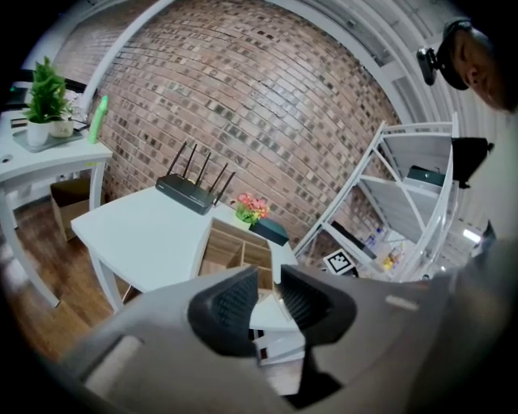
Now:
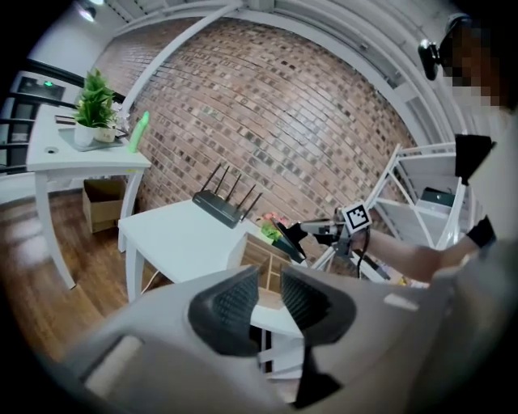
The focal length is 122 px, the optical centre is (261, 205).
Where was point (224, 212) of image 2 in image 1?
[192, 197]
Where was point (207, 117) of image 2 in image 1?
[173, 94]
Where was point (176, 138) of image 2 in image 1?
[140, 121]
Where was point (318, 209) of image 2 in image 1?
[299, 188]
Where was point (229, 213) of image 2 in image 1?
[199, 197]
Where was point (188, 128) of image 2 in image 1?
[152, 109]
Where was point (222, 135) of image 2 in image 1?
[189, 111]
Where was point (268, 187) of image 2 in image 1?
[242, 165]
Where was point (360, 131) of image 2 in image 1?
[343, 105]
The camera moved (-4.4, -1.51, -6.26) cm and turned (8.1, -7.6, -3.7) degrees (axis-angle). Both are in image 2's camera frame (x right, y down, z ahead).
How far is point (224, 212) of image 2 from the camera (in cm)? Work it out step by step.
Same point in image 1: (192, 197)
Lens distortion: too large to triangulate
Depth: about 55.9 cm
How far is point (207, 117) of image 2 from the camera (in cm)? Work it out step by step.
Same point in image 1: (173, 94)
Lens distortion: too large to triangulate
Depth: about 68.3 cm
